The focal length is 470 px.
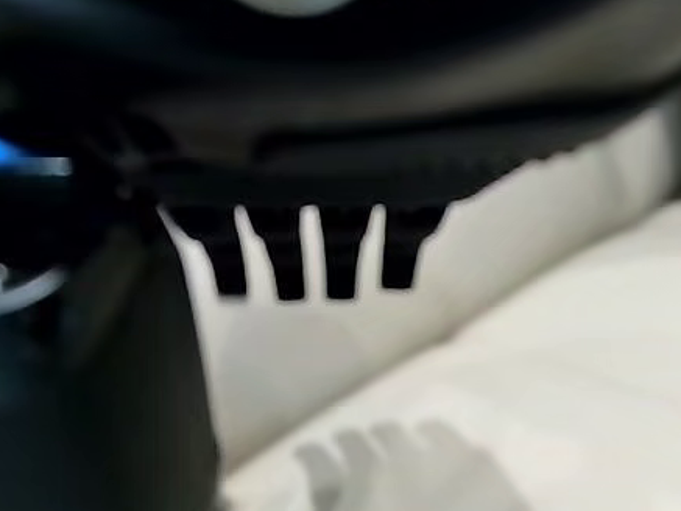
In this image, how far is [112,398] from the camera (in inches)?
2.51

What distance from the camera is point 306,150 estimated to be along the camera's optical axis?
62 millimetres

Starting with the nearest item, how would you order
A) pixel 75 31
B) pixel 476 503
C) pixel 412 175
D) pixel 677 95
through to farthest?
pixel 75 31
pixel 412 175
pixel 476 503
pixel 677 95

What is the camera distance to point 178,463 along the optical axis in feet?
0.25

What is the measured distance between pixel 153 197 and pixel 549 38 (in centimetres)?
5.4

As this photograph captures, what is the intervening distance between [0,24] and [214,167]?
0.084 ft

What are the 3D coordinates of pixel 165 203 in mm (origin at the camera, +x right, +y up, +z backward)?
(-26, 8, -72)

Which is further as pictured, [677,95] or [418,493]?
[677,95]

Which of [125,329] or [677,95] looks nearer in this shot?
[125,329]

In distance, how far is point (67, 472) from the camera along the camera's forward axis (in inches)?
2.46

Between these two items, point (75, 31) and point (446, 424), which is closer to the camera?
point (75, 31)

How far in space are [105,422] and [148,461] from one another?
0.01 m

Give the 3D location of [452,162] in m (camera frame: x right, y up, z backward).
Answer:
(0.016, 0.013, -0.067)

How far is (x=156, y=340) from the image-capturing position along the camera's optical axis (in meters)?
0.07

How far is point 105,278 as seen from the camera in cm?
6.0

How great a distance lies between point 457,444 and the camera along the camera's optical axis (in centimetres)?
21.8

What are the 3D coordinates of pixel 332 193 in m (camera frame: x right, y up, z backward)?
(-0.001, 0.009, -0.073)

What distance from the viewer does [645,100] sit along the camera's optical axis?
0.06m

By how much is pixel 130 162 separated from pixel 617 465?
200 millimetres

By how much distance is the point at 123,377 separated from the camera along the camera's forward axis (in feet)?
0.21

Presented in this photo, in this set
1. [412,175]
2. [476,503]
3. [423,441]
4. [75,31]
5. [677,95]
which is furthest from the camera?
[677,95]

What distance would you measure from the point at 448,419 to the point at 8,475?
0.683ft
